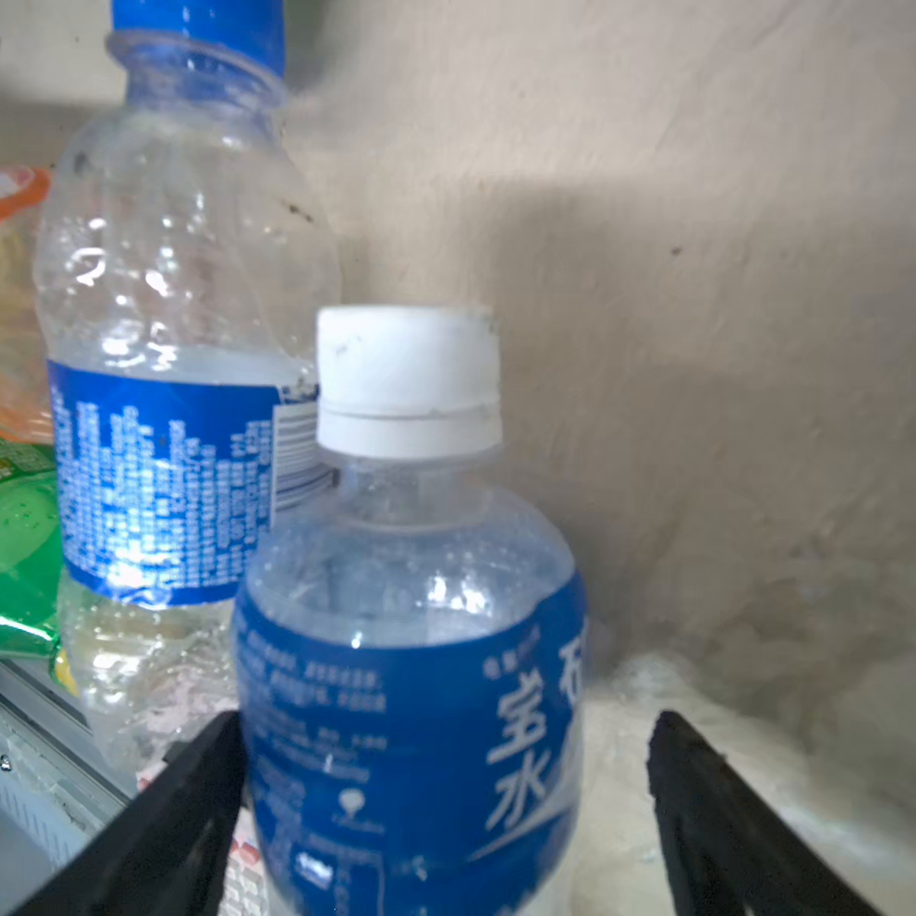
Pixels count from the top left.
need the TCP aimed at the white-capped bottle @ (x=408, y=649), camera frame up or down? Return JSON.
=> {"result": "up"}
